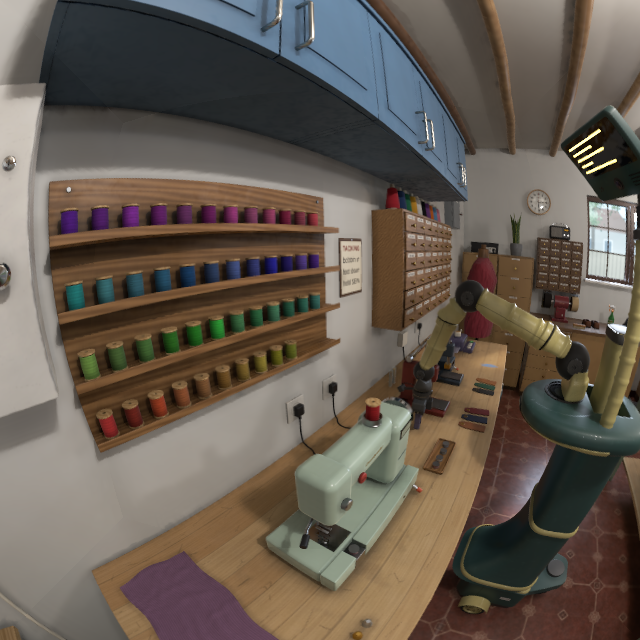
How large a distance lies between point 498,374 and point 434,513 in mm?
1064

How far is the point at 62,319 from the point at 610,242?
19.647ft

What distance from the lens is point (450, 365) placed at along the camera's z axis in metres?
1.384

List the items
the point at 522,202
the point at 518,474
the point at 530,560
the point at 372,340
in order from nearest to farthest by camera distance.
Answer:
1. the point at 530,560
2. the point at 372,340
3. the point at 518,474
4. the point at 522,202

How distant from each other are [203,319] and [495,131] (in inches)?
125.79

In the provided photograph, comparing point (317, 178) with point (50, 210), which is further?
point (317, 178)

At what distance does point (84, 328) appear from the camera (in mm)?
415

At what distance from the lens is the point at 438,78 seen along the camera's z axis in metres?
1.394

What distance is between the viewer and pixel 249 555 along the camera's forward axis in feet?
1.714

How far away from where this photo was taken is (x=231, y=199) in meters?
0.643

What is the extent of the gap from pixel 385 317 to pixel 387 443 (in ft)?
2.409

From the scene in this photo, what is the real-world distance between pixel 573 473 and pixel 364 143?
1195 mm

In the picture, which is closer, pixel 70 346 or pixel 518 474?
pixel 70 346

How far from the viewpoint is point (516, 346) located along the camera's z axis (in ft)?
8.654

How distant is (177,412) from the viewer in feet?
1.766

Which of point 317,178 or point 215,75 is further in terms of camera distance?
point 317,178

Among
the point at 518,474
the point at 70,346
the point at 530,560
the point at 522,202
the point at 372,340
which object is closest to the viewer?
the point at 70,346

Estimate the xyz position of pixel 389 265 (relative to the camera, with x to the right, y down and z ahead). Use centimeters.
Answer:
(30.0, -23.6, 122.0)

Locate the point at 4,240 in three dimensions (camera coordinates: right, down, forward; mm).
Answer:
(-398, -100, 200)

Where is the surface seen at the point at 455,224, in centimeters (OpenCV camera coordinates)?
(119.6, -84.3, 228.7)

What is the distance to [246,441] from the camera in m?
0.801

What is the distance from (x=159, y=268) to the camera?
0.491 metres

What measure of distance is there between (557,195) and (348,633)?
12.698 feet
